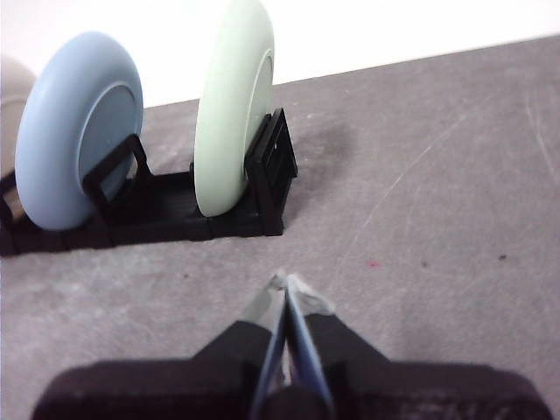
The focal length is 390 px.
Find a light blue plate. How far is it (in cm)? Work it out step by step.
Location: (78, 132)
Opposite edges: (26, 214), (122, 46)
Size in the image = sqrt((122 - 26)**2 + (214 - 46)**2) = 193 px
Actual size ~ 18.1 cm
Distance = focal length * actual size / size in the image = 390 * 18.1 / 193 = 36.6 cm
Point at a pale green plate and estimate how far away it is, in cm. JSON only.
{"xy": [232, 104], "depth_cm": 28.5}
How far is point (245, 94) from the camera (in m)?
0.29
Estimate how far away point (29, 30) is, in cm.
76.2
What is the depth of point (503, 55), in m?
0.61
